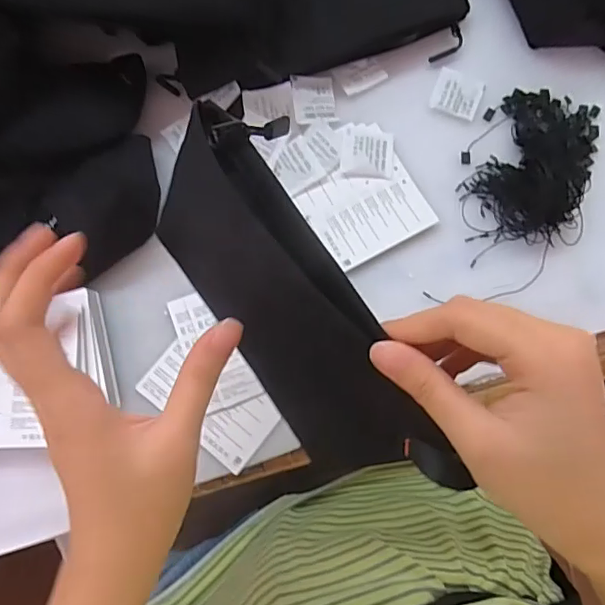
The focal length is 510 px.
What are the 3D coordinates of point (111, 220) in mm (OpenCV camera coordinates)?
(-134, -57, 358)

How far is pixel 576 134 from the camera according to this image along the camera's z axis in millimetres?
418

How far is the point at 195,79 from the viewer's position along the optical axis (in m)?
0.404

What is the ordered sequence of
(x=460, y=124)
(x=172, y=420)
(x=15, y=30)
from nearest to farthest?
(x=172, y=420) < (x=15, y=30) < (x=460, y=124)

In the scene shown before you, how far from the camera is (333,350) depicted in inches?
9.12

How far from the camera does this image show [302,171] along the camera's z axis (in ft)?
1.346

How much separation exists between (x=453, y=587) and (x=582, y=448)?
175mm

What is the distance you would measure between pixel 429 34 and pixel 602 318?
274 millimetres

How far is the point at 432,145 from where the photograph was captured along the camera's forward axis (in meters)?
0.421

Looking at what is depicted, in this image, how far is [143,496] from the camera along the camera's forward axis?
220 millimetres

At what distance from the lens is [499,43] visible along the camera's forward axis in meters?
0.434

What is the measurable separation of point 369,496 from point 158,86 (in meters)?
0.370

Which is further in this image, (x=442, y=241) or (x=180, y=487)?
(x=442, y=241)

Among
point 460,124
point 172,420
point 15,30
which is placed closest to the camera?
point 172,420

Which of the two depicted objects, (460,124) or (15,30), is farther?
(460,124)

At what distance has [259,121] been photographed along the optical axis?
413 millimetres

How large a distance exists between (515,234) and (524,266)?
26 millimetres

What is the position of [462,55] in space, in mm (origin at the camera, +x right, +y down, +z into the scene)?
(135, -209, 433)

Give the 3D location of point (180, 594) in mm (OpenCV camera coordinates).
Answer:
(-89, 213, 373)

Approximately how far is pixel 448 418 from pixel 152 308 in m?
0.253

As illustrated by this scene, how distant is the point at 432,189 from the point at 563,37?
164 mm

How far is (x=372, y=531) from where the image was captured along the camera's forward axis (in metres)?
0.349

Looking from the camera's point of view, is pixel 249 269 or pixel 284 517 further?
pixel 284 517
